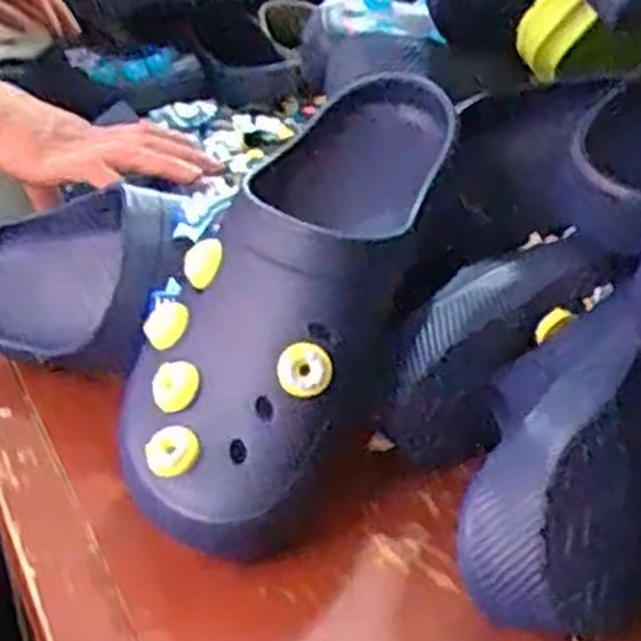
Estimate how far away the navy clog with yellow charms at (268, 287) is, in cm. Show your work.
Endpoints: (414, 75), (178, 542)
Real size ≈ 26.9 cm
Size in the image = √((414 - 178)² + (542 - 75)²) = 523 px
Focal length ≈ 950 px
Distance from the camera = focal length · real size / size in the image = 950 · 26.9 / 523 = 48.9 cm
